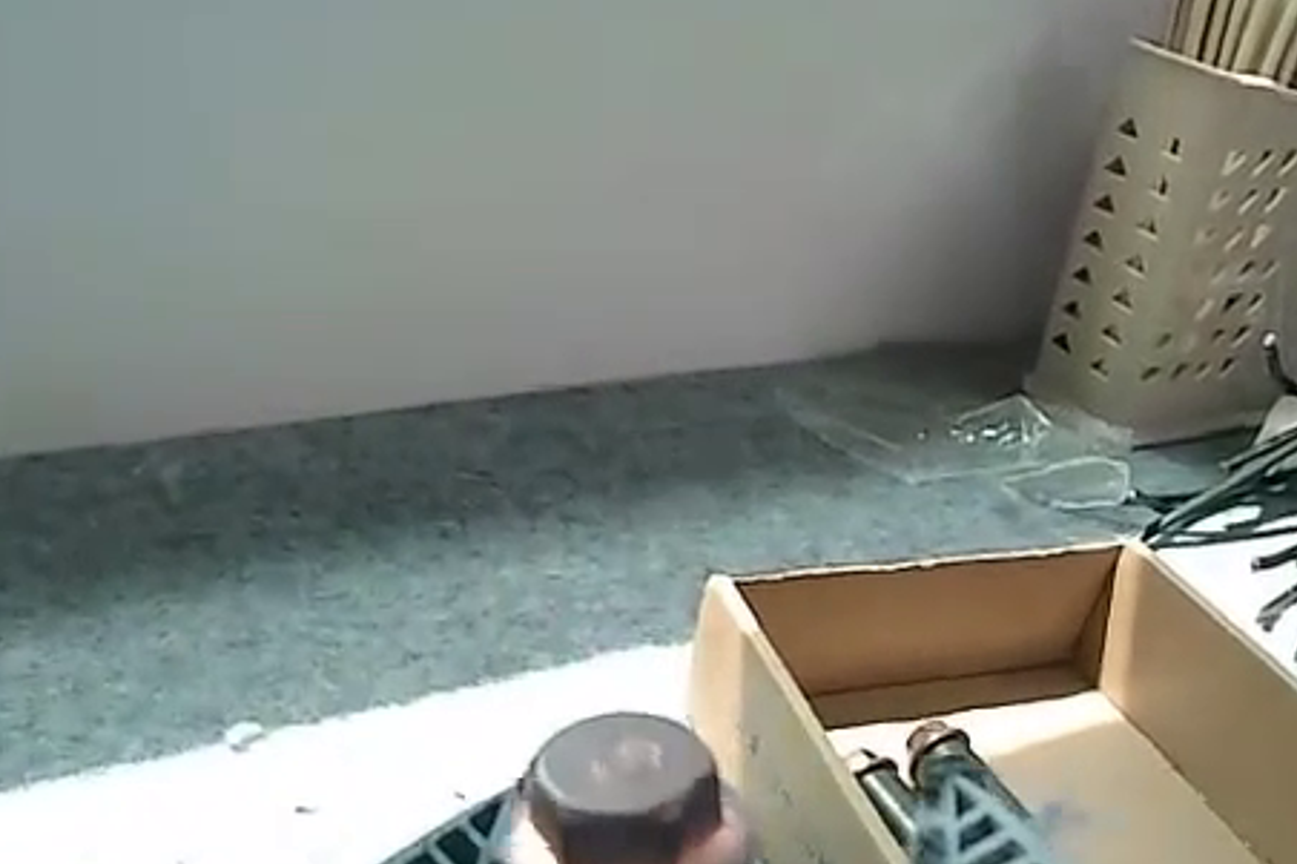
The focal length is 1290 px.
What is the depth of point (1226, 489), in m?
0.539
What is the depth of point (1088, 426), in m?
0.592
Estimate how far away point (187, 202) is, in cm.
44.9
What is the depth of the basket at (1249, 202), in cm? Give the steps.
True size ≈ 15.5 cm
Edges: (1169, 439), (1290, 89)
Size in pixels = √((1290 − 1169)² + (439 − 89)²) = 370 px
Depth = focal length × true size ÷ size in pixels = 1290 × 15.5 ÷ 370 = 54.0 cm
